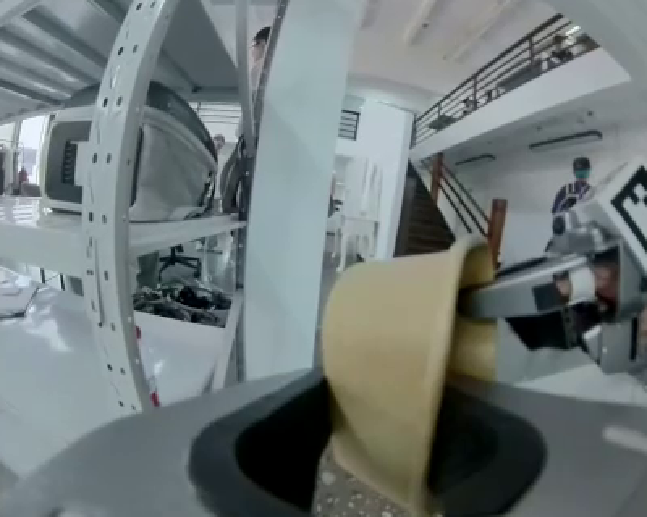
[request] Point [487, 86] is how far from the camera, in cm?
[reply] 291 cm
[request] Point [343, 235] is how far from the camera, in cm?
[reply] 303 cm
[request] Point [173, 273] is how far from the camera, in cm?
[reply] 229 cm
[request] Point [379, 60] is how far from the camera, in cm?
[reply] 457 cm
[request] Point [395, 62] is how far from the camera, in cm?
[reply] 455 cm
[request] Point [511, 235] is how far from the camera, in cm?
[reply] 351 cm
